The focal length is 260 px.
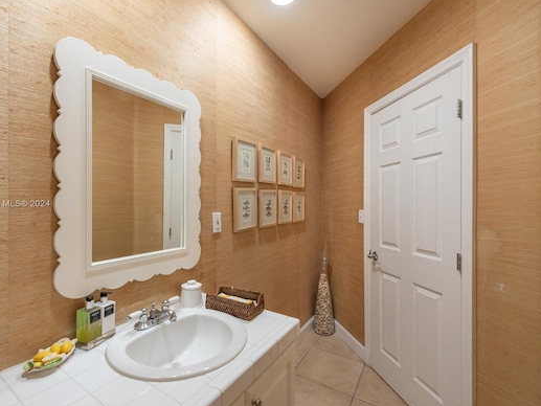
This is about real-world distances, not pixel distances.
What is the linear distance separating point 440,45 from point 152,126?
1611 millimetres

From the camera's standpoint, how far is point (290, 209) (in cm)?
214

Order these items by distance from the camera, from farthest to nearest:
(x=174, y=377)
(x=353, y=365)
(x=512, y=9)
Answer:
1. (x=353, y=365)
2. (x=512, y=9)
3. (x=174, y=377)

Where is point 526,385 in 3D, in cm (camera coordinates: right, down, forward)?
(103, 74, 112)

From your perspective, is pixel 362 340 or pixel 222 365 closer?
pixel 222 365

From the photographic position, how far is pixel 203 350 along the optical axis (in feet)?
3.36

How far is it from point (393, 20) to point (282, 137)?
1020 mm

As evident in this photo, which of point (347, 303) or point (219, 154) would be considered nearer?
point (219, 154)

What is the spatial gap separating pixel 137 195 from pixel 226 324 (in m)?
0.65

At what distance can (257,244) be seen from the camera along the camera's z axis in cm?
176

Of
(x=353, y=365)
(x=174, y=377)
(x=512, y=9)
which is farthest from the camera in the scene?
(x=353, y=365)

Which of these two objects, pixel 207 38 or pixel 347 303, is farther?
pixel 347 303

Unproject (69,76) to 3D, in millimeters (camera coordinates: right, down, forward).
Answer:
(-663, -414, 796)

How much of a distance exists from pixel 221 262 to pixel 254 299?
386mm

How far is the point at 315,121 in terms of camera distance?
8.89ft

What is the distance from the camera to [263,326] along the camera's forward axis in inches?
39.7

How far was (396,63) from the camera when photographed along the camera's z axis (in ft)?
6.05

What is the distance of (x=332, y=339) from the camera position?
2460mm

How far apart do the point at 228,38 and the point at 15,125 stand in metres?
1.23

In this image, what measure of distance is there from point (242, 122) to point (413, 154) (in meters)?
1.09

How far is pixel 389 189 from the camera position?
188 cm

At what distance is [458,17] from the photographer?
1.41m

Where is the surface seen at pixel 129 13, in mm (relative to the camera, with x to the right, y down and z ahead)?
(-574, -767, 999)
